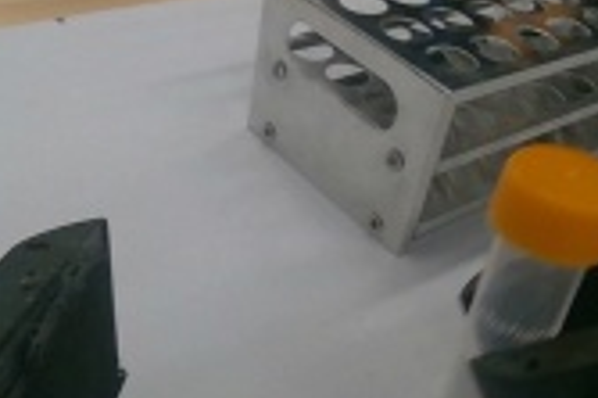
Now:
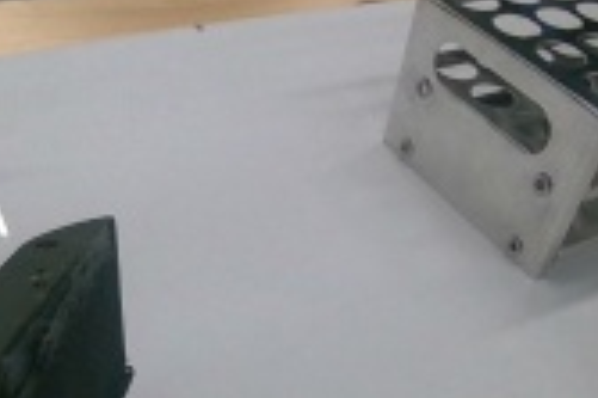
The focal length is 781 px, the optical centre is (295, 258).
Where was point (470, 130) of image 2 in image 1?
[326, 110]
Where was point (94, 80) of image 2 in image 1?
out of view
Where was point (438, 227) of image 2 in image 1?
[302, 210]
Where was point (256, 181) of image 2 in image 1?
[114, 173]
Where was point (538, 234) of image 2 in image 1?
[396, 210]
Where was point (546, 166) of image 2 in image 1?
[396, 142]
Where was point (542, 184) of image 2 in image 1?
[394, 160]
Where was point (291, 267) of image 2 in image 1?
[148, 258]
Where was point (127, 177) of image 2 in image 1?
out of view
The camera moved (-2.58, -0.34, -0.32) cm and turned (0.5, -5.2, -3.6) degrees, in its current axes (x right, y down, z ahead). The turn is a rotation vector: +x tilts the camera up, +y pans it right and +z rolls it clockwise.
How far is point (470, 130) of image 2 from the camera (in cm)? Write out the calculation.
Same point in image 1: (326, 110)
Lens distortion: small
Without the rotation = (326, 110) rotated by (-0.5, 5.2, 3.6) degrees = (406, 120)
Disparity in x = 406 - 470 = -64 px
Pixels from centre = 406 - 295 = 111 px
Depth = (focal length × move right - pixels from centre × move ahead) / disparity = (781 × (-2.58) - 111 × (-0.32)) / (-64) = (-2014.98 - (-35.52)) / (-64) = -1979.46 / (-64) = 30.9 cm
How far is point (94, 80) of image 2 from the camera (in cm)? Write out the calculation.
Same point in image 1: out of view, so can't triangulate
Depth by eye ≈ 36.8 cm
